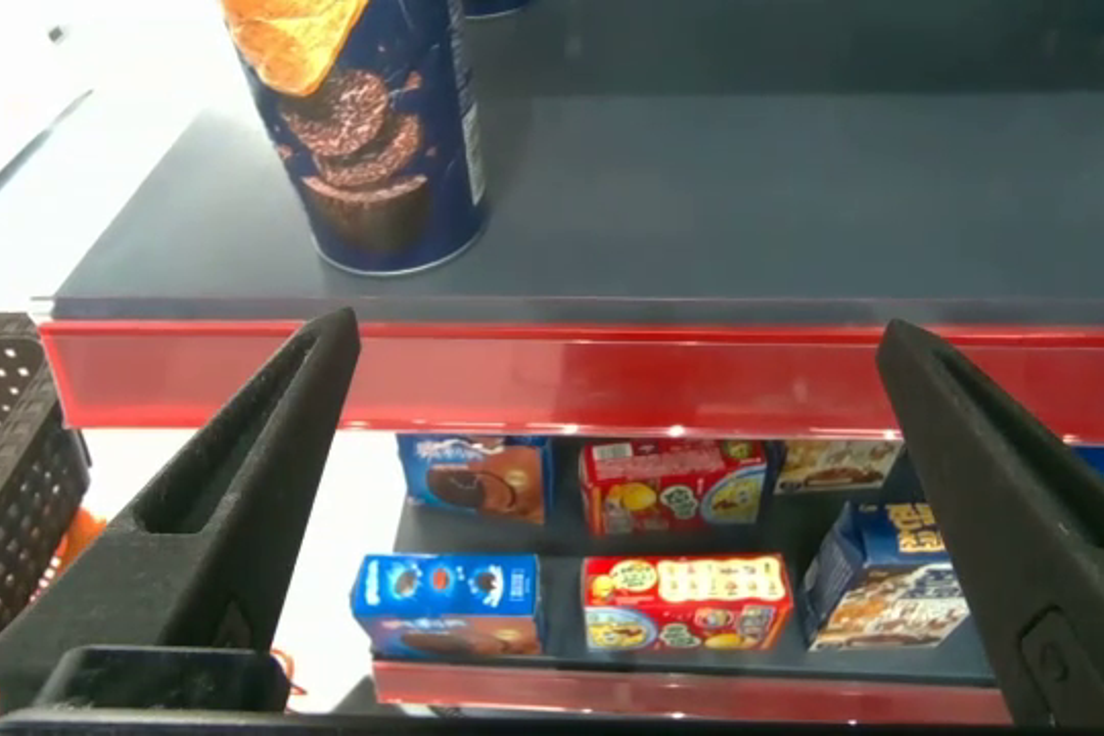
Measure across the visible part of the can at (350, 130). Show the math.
True size ≈ 6.1 cm
Opposite edges: (272, 142), (476, 113)
Apparent size = √((476 − 272)² + (142 − 113)²) = 206 px
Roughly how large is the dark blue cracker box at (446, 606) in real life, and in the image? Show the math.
True size ≈ 13.4 cm
Opposite edges: (352, 606), (538, 606)
Apparent size = 538 − 352 = 186 px
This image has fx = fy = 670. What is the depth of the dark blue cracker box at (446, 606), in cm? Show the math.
Depth = focal length × true size ÷ apparent size = 670 × 13.4 ÷ 186 = 48.3 cm
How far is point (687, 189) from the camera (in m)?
0.248
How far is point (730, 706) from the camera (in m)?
0.528
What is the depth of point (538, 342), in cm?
21.1
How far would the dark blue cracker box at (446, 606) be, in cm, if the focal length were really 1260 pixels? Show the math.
Depth = focal length × true size ÷ apparent size = 1260 × 13.4 ÷ 186 = 90.8 cm
